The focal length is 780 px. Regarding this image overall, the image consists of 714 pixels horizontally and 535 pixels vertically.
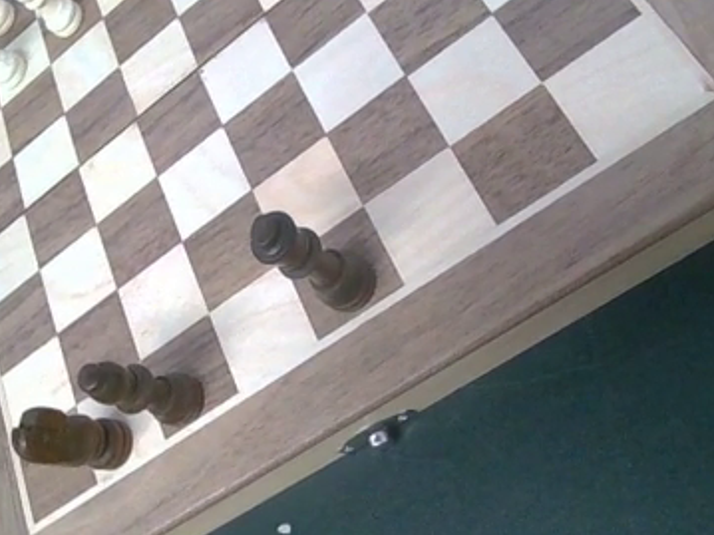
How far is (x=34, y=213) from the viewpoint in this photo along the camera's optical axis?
0.993 feet

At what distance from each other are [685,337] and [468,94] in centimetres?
9.1

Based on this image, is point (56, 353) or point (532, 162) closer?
point (532, 162)

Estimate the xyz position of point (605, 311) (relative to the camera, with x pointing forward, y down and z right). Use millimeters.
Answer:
(217, 12, 69)

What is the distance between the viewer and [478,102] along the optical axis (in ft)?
0.75

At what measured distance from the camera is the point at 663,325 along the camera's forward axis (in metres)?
0.21

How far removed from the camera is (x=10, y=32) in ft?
1.14

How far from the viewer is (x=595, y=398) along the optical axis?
212 millimetres

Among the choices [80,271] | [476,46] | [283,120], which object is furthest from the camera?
[80,271]

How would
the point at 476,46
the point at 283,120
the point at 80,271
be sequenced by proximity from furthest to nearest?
the point at 80,271, the point at 283,120, the point at 476,46

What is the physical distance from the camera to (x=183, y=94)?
0.932 feet

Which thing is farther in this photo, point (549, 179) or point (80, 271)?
point (80, 271)

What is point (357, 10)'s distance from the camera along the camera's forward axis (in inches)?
10.17

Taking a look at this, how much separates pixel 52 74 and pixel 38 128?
0.02m

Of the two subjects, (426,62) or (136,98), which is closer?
(426,62)

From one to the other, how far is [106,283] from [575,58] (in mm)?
171

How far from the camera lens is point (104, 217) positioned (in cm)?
28.4

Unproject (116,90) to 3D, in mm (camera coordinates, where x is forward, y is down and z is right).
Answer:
(302, -68, -93)

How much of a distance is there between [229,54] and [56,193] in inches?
3.45

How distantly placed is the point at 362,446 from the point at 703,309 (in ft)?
0.34

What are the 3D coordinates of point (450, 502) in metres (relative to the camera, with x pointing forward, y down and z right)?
(0.220, 0.067, 0.027)

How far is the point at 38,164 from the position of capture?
31.0 centimetres

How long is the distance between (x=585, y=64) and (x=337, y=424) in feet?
0.39
